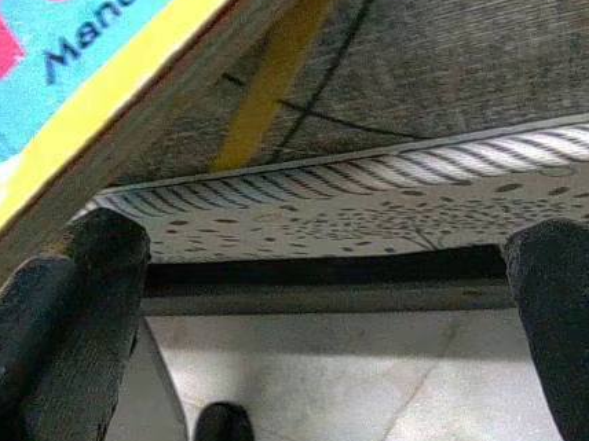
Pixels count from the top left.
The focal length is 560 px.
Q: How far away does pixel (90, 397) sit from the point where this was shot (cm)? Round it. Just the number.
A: 7
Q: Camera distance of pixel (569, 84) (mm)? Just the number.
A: 110
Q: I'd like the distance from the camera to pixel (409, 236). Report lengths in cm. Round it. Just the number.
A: 22
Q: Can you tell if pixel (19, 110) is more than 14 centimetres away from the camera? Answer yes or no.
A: No.
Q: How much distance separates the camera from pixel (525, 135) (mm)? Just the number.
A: 122
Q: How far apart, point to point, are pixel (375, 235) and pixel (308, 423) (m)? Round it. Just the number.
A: 0.43
